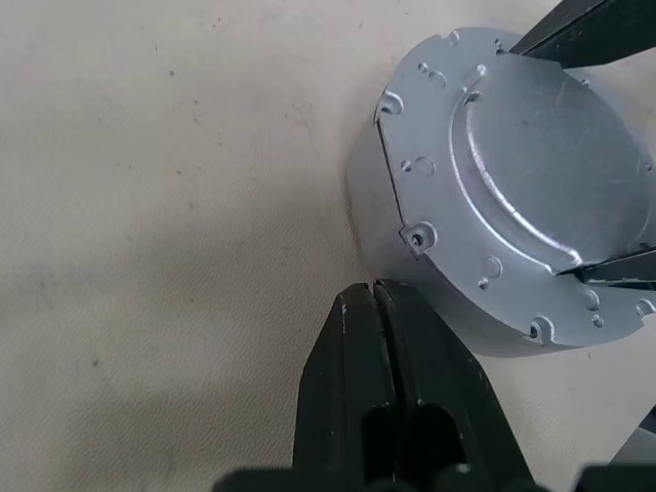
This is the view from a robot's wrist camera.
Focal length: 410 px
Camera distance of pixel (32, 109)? 10.4 centimetres
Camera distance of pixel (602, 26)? 10.3 centimetres
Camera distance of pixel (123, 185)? 10.4 centimetres
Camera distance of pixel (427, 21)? 15.8 centimetres
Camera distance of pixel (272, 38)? 13.3 centimetres
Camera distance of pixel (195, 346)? 9.5 centimetres
